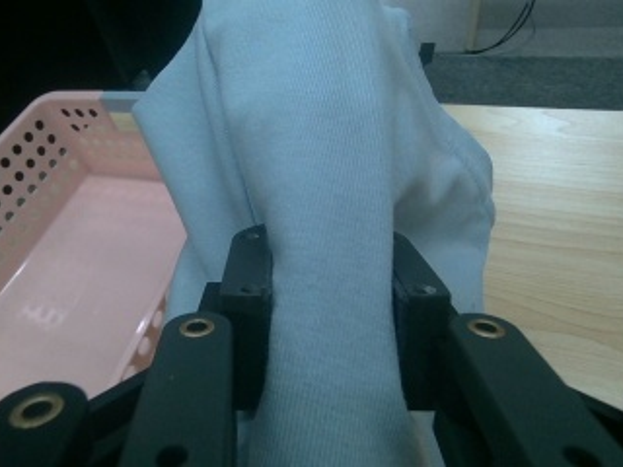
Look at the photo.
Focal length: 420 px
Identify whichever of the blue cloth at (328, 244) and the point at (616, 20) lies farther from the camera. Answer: point at (616, 20)
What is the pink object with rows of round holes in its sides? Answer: It is a plastic basket.
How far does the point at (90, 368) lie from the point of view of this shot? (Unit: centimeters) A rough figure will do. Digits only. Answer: 28
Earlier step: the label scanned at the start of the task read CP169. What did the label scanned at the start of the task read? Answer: The label read CP169.
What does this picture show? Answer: A black two-fingered gripper holds a piece of light blue fabric above a wooden surface, with a pink plastic basket on the left.
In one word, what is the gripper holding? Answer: Cloth
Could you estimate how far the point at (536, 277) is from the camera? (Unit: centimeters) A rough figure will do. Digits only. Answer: 27
